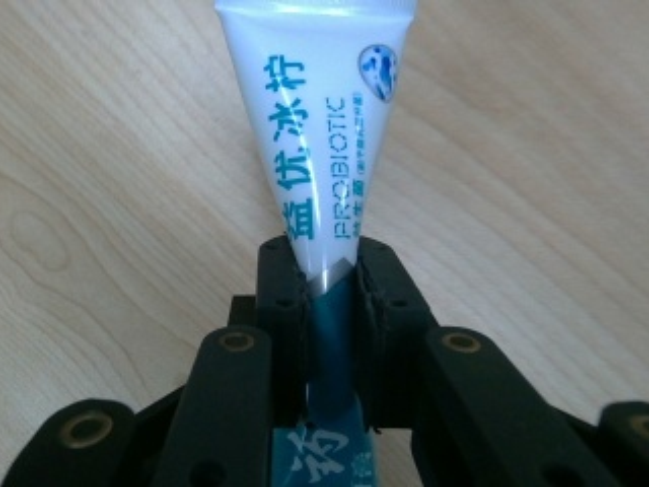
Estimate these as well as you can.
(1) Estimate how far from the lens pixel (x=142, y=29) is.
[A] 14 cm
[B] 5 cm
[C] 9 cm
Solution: A
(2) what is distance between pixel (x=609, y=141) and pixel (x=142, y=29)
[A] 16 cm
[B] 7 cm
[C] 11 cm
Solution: A
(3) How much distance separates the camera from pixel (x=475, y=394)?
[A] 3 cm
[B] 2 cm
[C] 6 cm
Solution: C
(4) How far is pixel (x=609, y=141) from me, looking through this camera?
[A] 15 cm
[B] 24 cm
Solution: A
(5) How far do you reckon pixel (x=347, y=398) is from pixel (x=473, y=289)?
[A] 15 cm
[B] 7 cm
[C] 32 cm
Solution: B
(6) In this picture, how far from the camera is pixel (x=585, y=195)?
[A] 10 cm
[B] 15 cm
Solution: B
